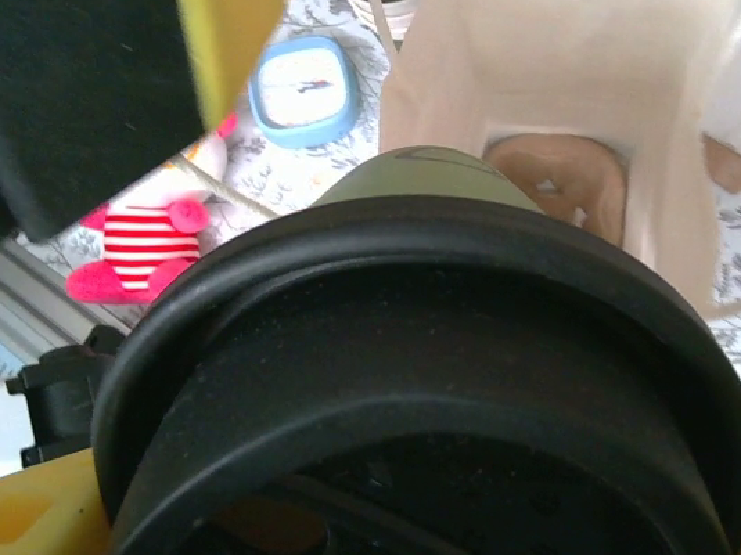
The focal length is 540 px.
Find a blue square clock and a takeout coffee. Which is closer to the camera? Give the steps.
Blue square clock: pixel (305, 90), depth ~ 48.2 cm
Takeout coffee: pixel (424, 377), depth ~ 4.9 cm
Comparison: 4.9 < 48.2
Closer: takeout coffee
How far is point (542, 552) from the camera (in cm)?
6.4
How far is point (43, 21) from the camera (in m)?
0.073
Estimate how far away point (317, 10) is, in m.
0.534
